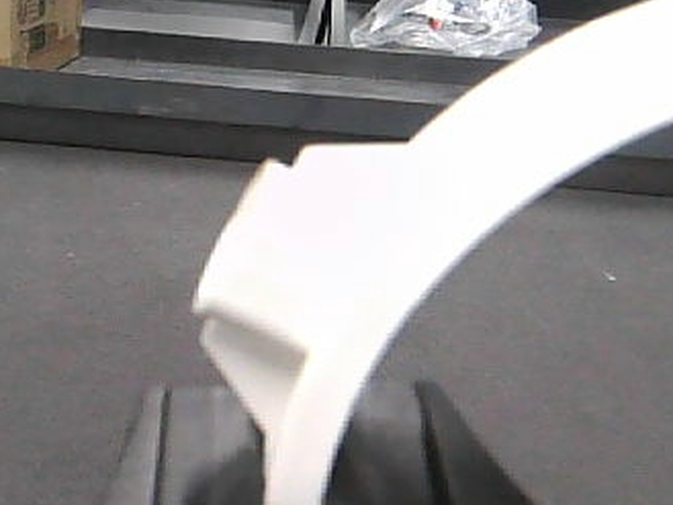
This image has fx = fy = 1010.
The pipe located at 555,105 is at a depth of 4 inches.
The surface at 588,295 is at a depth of 32 inches.
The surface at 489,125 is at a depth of 4 inches.
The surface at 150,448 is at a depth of 4 inches.
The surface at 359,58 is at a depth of 48 inches.
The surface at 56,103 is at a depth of 37 inches.
